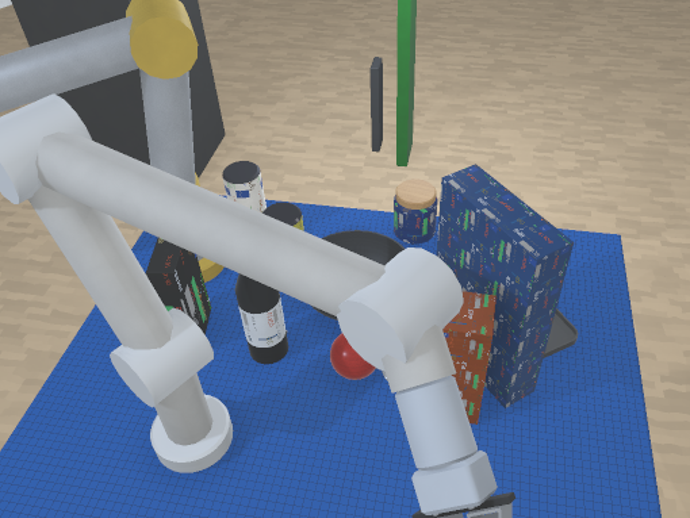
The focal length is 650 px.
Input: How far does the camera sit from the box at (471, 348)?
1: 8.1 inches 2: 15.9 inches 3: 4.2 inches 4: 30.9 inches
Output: 4: 30.9 inches
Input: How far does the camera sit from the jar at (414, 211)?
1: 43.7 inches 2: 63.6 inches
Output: 1: 43.7 inches
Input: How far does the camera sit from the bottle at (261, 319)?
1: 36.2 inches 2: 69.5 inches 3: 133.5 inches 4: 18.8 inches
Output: 1: 36.2 inches
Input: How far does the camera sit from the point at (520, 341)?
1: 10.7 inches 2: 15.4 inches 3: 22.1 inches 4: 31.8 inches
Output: 4: 31.8 inches
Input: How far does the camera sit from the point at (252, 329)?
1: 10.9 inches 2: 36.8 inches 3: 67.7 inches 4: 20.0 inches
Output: 2: 36.8 inches
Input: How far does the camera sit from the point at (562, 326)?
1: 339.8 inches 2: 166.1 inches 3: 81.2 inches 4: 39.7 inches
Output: 4: 39.7 inches
